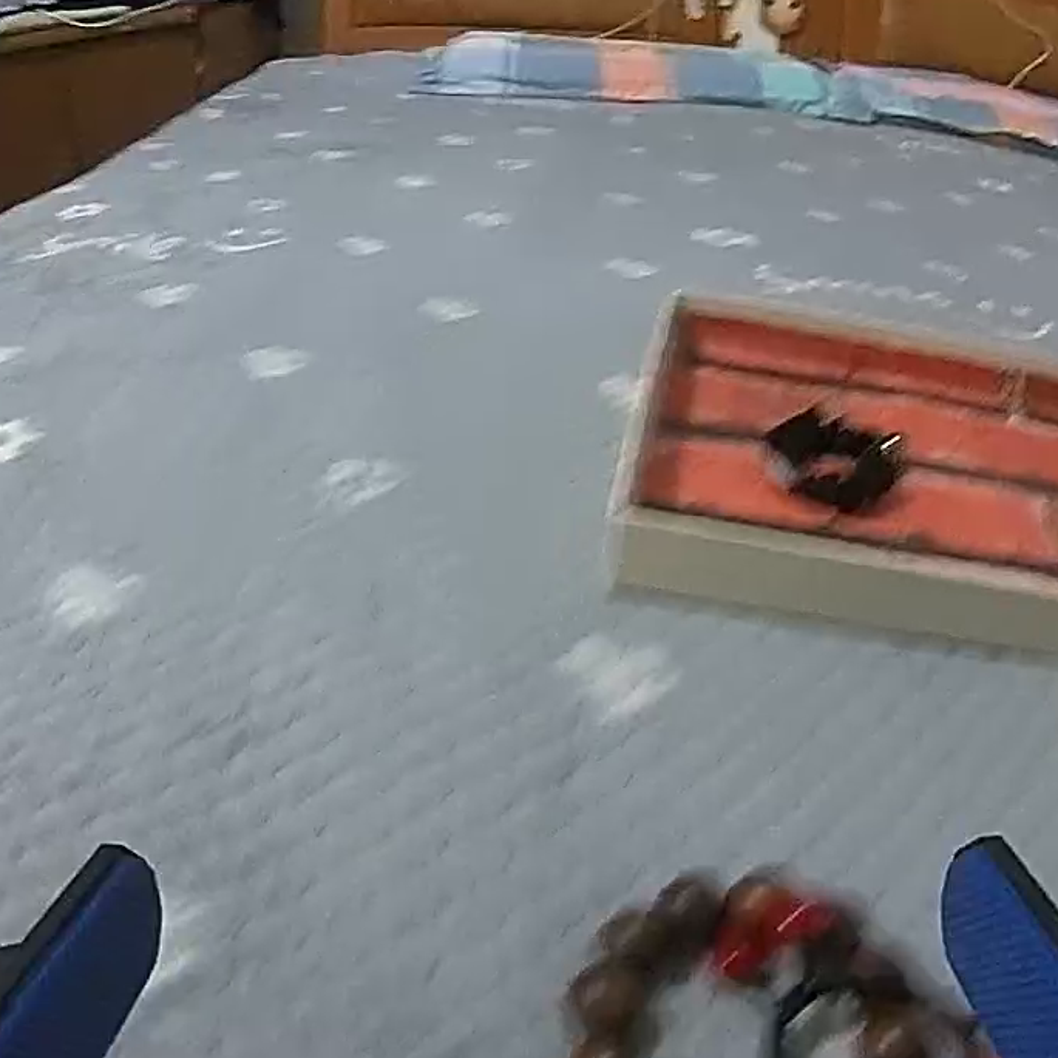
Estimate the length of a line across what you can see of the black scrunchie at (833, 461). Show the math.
Physical span ≈ 6.7 cm
Opposite edges: (763, 436), (898, 484)
Span in the image = √((898 - 763)² + (484 - 436)²) = 143 px
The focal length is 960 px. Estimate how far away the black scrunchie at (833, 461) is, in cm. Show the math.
Depth = focal length × physical span / span in the image = 960 × 6.7 / 143 = 45.0 cm
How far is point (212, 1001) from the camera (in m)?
0.218
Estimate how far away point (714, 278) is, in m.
0.663
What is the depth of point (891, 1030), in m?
0.208
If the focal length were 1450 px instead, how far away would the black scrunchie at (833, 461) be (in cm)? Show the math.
Depth = focal length × physical span / span in the image = 1450 × 6.7 / 143 = 67.9 cm
